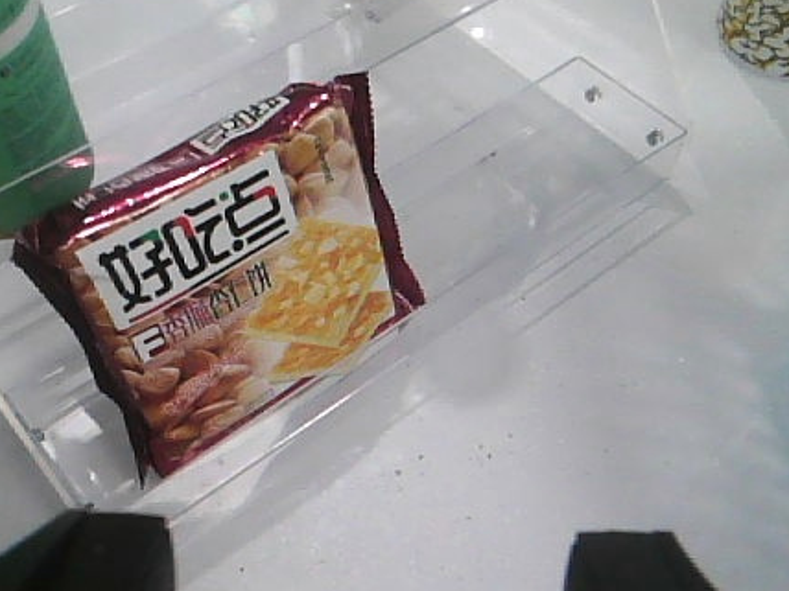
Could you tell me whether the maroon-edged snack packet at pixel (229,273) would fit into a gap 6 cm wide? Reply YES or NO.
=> NO
